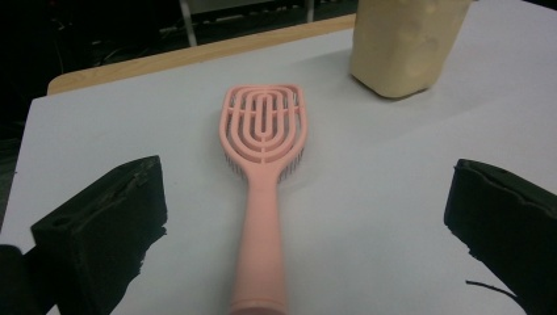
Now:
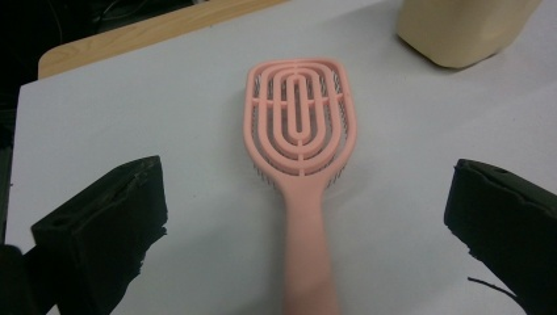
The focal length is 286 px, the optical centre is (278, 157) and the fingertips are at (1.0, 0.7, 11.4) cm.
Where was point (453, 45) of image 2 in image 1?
[389, 78]
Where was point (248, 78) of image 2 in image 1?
[226, 95]
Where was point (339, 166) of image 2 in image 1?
[293, 155]
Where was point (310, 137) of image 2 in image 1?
[272, 135]
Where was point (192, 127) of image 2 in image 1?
[177, 135]
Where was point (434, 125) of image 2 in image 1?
[375, 137]
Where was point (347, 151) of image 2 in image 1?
[300, 144]
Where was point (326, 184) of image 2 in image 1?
[281, 169]
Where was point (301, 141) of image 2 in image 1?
[264, 138]
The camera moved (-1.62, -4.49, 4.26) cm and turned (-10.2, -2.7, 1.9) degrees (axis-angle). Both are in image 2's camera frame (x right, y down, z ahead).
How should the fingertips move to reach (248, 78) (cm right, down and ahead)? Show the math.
In image 1: (226, 95)
Lens distortion: small
With the camera's turn undone = (226, 95) rotated by (10.2, 2.7, -1.9) degrees = (234, 41)
Disparity in y = 41 - 78 = -37 px
Pixels from centre = 41 - 157 = -116 px
Depth = (focal length × move down - pixels from centre × move ahead) / disparity = (286 × (-4.49) - (-116) × 4.26) / (-37) = (-1284.14 - (-494.16)) / (-37) = -789.98 / (-37) = 21.4 cm
Right of the camera = (x - centre x) × depth / focal length = (248 - 278) × 21.4 / 286 = -2.2 cm
Down from the camera = (y - centre y) × depth / focal length = (78 - 157) × 21.4 / 286 = -5.9 cm
From the fingertips = (right, down, depth) - fingertips = (-2.2, -5.9, 21.4) - (1.0, 0.7, 11.4) = (-3.2, -6.6, 10.0) cm
Is that point where the fingertips would close? no
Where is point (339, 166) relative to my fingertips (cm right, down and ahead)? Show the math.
In image 1: (293, 155)
Lens distortion: small
With the camera's turn undone = (293, 155) rotated by (10.2, 2.7, -1.9) degrees = (306, 103)
Disparity in y = 103 - 166 = -63 px
Pixels from centre = 103 - 157 = -54 px
Depth = (focal length × move down - pixels from centre × move ahead) / disparity = (286 × (-4.49) - (-54) × 4.26) / (-63) = (-1284.14 - (-230.04)) / (-63) = -1054.1 / (-63) = 16.7 cm
Right of the camera = (x - centre x) × depth / focal length = (339 - 278) × 16.7 / 286 = 3.6 cm
Down from the camera = (y - centre y) × depth / focal length = (166 - 157) × 16.7 / 286 = 0.5 cm
From the fingertips = (right, down, depth) - fingertips = (3.6, 0.5, 16.7) - (1.0, 0.7, 11.4) = (2.6, -0.2, 5.3) cm
Is that point where the fingertips would close? no
